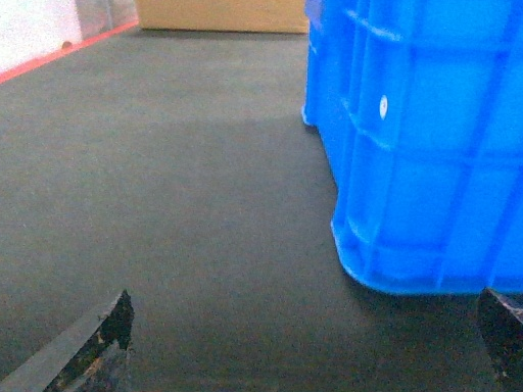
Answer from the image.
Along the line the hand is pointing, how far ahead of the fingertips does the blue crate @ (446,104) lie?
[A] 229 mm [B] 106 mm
[B]
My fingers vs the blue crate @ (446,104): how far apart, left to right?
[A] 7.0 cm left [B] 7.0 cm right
[B]
